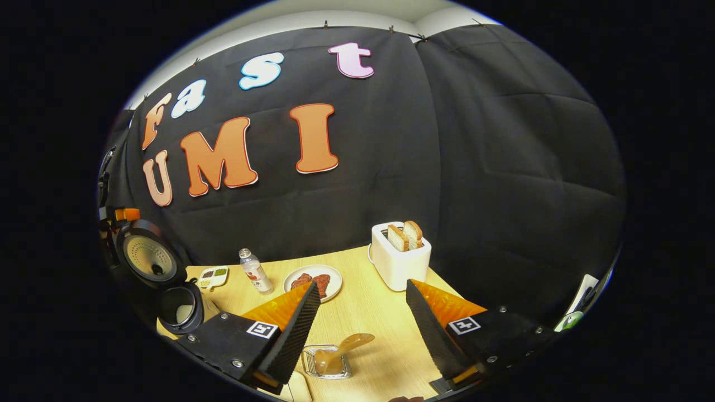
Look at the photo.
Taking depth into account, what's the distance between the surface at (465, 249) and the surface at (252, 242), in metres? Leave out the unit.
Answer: 0.993
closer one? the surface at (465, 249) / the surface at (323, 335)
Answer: surface at (323, 335)
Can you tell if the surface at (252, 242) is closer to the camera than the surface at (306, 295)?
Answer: No
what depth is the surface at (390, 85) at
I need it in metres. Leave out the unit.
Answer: 0.618
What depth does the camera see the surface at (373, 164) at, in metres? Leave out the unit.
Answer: 0.728
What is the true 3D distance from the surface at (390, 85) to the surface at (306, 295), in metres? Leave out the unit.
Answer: 0.877
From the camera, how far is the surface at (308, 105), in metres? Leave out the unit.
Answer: 0.573
